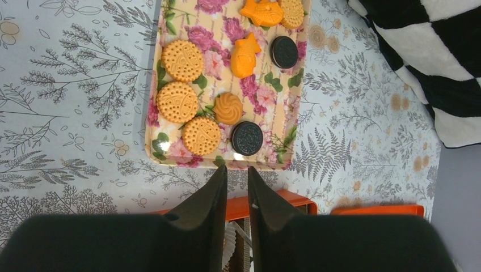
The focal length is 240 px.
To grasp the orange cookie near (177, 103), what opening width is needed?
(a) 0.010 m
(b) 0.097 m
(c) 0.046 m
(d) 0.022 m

(c) 0.046 m

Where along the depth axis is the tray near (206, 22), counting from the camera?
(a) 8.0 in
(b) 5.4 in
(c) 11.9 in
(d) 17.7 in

(c) 11.9 in

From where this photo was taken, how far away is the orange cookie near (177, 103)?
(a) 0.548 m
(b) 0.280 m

(b) 0.280 m

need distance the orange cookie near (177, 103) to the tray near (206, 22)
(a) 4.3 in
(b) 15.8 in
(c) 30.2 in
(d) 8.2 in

(a) 4.3 in

